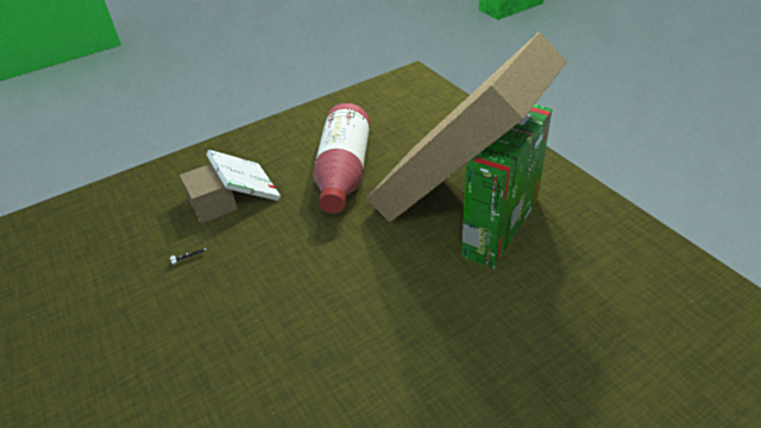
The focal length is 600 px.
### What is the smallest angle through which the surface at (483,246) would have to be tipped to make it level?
90 degrees

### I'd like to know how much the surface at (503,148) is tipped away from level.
0 degrees

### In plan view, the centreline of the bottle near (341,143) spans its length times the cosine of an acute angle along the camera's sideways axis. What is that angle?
86 degrees

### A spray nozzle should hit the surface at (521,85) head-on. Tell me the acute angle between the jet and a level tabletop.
52 degrees

